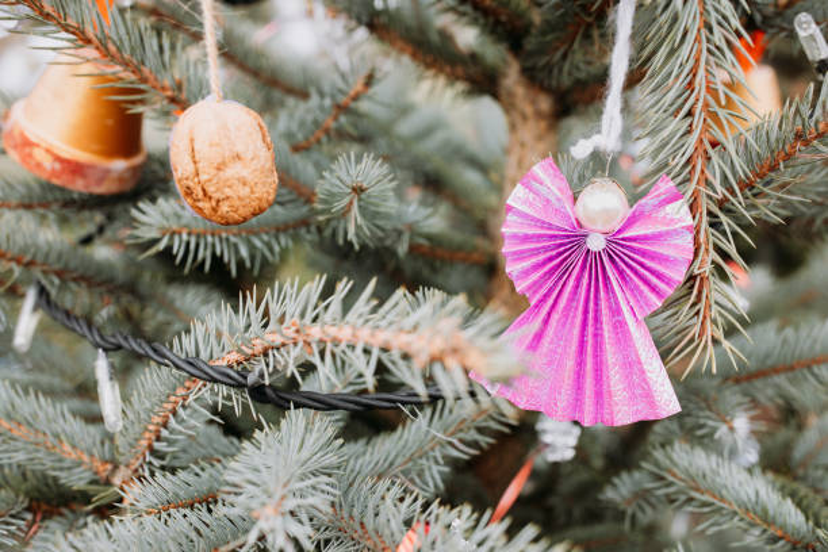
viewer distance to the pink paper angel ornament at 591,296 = 27 cm
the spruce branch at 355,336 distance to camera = 21 cm
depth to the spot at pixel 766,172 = 26 cm
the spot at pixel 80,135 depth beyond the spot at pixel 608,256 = 6 cm
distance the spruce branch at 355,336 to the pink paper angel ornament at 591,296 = 10 cm
